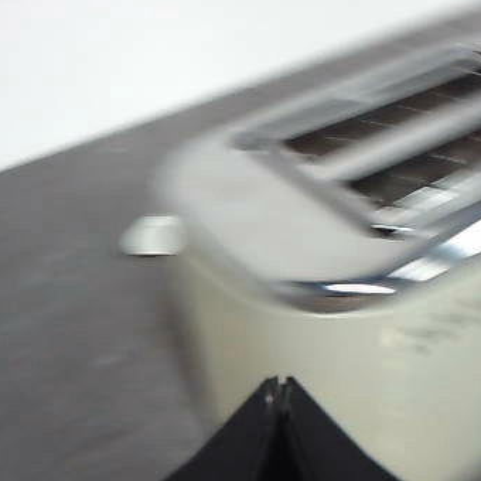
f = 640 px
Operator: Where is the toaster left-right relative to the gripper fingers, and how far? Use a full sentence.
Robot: Compared with the fingertips, the toaster sits off to the side by 5.5 centimeters right.
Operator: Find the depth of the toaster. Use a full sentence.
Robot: Relative to the camera, the toaster sits at a depth of 22.7 centimeters.
